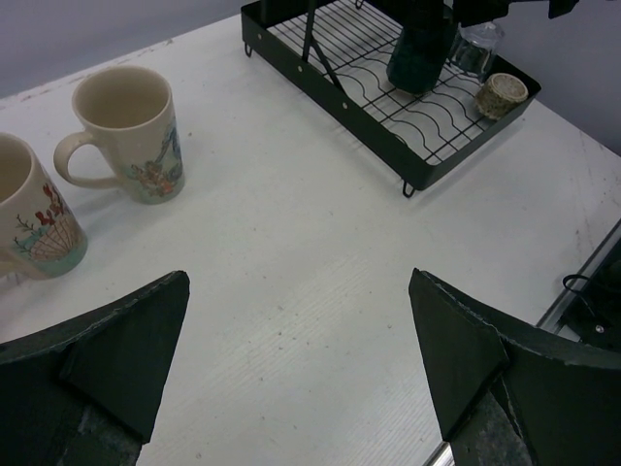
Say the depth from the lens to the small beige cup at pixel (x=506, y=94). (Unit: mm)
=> 559 mm.
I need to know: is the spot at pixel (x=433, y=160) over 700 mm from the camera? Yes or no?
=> No.
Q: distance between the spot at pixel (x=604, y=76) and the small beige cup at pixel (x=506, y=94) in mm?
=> 206 mm.
